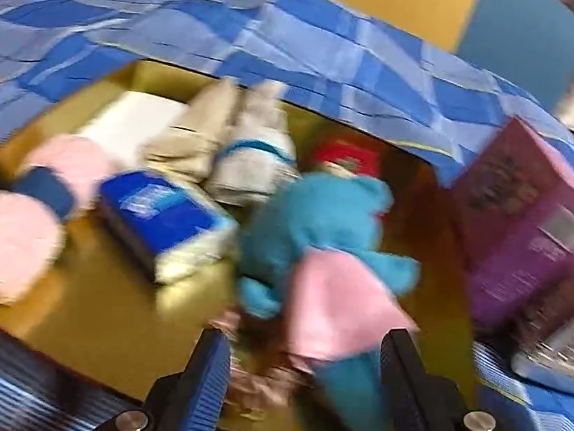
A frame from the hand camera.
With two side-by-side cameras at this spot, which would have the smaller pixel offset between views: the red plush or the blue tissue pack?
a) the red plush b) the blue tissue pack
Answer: a
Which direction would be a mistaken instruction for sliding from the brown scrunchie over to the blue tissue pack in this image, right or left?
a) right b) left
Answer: a
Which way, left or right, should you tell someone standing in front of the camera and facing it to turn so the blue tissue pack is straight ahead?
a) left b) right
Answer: b
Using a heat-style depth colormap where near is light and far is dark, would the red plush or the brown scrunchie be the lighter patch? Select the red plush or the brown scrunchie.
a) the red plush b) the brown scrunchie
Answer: b
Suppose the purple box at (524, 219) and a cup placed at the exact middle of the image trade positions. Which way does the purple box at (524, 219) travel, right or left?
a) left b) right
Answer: a
